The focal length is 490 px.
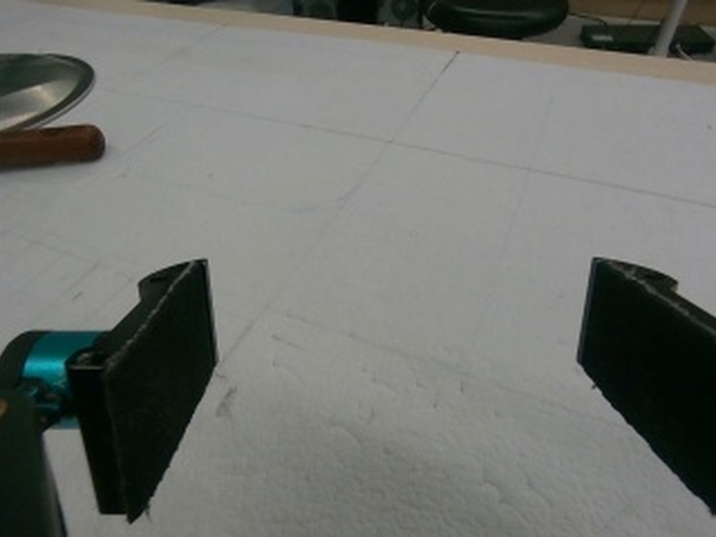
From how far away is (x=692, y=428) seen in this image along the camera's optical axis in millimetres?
74

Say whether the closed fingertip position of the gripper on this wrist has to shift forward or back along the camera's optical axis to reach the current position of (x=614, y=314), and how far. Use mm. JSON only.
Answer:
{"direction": "back", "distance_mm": 19}

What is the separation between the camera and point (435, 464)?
137mm

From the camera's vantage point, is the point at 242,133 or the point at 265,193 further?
the point at 242,133

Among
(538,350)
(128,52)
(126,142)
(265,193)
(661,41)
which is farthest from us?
(661,41)

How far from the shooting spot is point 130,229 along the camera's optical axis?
21.6 cm

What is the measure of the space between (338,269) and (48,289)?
0.384 feet

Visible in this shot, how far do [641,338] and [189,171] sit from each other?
0.220 metres

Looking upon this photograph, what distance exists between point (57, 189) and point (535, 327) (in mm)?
233

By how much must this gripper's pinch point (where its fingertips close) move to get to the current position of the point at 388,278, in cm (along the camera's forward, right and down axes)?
(7.6, 0.6, -0.3)

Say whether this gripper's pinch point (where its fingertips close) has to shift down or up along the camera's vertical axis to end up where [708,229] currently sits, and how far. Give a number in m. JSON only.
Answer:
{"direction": "up", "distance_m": 0.023}

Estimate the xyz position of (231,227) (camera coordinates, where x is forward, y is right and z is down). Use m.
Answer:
(0.214, -0.056, -0.018)

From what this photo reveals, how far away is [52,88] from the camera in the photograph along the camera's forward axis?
1.032ft

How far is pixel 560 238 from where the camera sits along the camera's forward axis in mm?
202

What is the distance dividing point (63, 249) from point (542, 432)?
0.659ft

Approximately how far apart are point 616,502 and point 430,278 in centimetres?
9.2

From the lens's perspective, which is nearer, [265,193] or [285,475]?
[285,475]

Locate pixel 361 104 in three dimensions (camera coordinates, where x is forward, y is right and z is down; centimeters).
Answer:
(29.2, 0.2, -9.9)

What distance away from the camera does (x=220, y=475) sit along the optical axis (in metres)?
0.136

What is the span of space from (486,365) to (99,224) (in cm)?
17.9

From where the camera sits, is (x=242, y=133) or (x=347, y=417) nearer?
(x=347, y=417)

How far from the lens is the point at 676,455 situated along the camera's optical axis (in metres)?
0.078

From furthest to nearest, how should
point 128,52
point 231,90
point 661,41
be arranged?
point 661,41 → point 128,52 → point 231,90

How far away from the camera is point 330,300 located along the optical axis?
0.595ft

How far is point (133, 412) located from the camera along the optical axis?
7.0 centimetres

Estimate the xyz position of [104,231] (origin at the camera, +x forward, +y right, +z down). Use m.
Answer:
(0.215, -0.114, -0.017)

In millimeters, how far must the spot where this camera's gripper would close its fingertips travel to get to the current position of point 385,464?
55
